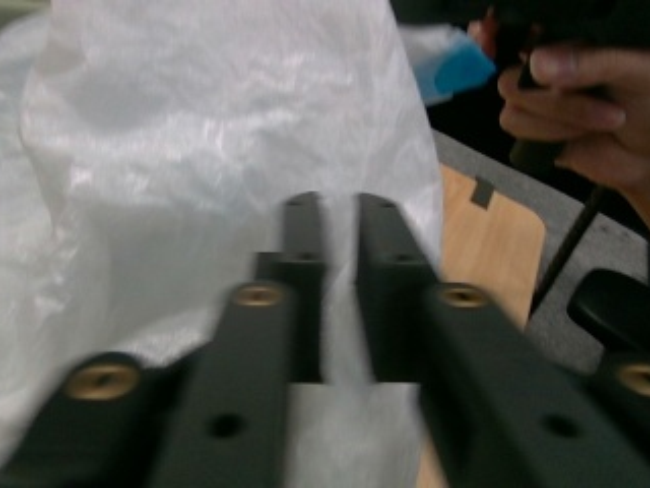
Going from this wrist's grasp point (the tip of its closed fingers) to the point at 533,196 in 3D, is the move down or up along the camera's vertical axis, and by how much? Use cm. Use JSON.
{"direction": "up", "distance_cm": 15.9}

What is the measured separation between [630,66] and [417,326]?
16.9 centimetres

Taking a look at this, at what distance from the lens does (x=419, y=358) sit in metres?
0.074

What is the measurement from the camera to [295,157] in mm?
116

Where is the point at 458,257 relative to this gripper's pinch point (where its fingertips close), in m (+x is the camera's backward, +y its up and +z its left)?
(-0.308, -0.017, -0.123)

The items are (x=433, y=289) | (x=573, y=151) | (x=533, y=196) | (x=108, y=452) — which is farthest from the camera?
(x=533, y=196)

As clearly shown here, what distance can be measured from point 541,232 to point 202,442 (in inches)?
19.25

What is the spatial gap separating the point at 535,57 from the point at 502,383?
0.162 m

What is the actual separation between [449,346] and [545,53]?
0.512 ft

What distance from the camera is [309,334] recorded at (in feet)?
0.267

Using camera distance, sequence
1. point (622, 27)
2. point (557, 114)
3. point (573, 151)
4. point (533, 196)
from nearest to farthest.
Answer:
1. point (622, 27)
2. point (557, 114)
3. point (573, 151)
4. point (533, 196)

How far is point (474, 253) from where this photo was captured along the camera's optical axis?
42.5cm

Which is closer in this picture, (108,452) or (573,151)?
(108,452)

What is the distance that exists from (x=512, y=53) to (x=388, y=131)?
0.407 feet

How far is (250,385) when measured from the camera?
5.3cm

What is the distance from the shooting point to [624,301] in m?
0.425

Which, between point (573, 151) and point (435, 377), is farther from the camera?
point (573, 151)

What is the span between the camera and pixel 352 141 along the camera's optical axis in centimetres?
12.1

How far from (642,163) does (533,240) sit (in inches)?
9.29

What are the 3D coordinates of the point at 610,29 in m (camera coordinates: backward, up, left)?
(-0.163, 0.078, -0.104)

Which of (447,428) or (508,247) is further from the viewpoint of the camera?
(508,247)

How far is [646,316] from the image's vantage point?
416 mm

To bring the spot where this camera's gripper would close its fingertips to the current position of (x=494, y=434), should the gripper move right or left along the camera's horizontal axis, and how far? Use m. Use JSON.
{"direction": "right", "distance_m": 0.017}

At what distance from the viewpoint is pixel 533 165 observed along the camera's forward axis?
247mm

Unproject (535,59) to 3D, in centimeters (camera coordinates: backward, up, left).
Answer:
(-17.3, 7.2, -8.2)

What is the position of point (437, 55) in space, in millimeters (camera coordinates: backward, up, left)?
(-175, 74, -44)

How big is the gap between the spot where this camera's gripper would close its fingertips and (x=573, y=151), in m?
0.188
